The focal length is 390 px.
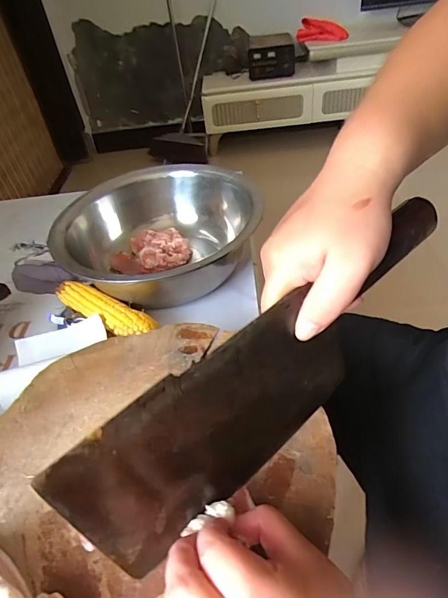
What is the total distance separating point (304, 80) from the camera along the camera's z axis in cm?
204.0

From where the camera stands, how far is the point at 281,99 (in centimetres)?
213.1

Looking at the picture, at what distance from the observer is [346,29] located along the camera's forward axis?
196.0 cm

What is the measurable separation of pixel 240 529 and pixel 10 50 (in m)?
2.48

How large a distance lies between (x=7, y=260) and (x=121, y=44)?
2174mm

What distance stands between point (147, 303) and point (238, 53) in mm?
2310

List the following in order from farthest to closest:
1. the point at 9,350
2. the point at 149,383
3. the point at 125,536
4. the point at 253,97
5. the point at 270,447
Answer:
the point at 253,97 → the point at 9,350 → the point at 149,383 → the point at 270,447 → the point at 125,536

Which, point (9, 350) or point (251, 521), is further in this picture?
point (9, 350)

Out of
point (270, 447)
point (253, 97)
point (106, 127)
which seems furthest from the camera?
point (106, 127)

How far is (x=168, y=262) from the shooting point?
624 millimetres

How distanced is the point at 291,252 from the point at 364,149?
7.6cm

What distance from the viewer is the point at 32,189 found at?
2.29 m

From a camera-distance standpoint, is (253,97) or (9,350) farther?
(253,97)

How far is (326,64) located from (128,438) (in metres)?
2.31

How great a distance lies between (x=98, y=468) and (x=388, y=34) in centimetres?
254.0

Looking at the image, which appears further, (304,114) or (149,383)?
(304,114)

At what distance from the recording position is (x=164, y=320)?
22.09 inches

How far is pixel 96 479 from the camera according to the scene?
0.19 meters

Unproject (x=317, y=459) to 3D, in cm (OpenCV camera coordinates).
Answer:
(7.0, 12.1, 29.6)

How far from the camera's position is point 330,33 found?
6.396 ft

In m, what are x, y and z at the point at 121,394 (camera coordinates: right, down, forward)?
(-0.095, 0.088, 0.362)

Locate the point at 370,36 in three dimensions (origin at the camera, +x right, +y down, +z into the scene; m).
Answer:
(0.755, -1.359, 2.011)

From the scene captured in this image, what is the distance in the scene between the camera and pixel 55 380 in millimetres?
381
